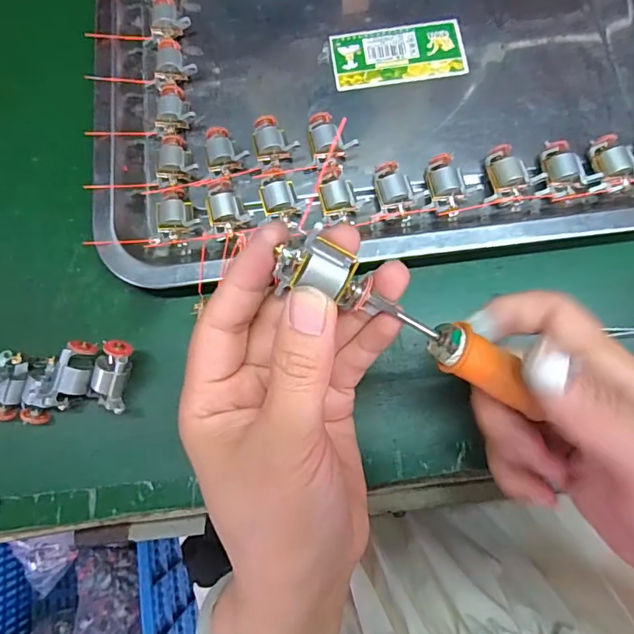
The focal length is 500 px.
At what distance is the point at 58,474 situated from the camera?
0.258 m

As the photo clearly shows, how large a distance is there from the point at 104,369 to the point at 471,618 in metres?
0.282

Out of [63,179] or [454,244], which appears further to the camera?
[63,179]

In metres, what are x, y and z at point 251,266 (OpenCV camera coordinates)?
(-0.022, -0.017, 0.163)

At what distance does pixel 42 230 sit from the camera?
288 mm

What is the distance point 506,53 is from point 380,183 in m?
0.120

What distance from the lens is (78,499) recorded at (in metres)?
0.254

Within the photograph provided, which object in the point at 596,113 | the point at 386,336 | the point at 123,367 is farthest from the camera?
the point at 596,113

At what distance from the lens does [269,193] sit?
0.265m

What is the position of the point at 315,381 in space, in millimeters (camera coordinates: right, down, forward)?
(0, 20, 159)

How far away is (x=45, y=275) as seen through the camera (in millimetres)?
283

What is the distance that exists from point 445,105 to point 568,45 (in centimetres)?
8.6

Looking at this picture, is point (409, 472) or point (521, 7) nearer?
point (409, 472)

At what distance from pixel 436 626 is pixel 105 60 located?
1.375 feet

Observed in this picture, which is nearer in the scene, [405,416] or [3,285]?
[405,416]

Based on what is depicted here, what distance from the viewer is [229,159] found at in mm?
271

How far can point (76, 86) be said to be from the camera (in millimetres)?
317

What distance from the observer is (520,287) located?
26.6 centimetres

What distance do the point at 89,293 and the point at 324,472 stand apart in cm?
18.3

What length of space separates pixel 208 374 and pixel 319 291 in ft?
0.167

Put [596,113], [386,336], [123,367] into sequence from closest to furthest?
[386,336], [123,367], [596,113]

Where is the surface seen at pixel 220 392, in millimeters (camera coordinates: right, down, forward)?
(-34, 26, 176)

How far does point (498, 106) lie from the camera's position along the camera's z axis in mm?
282
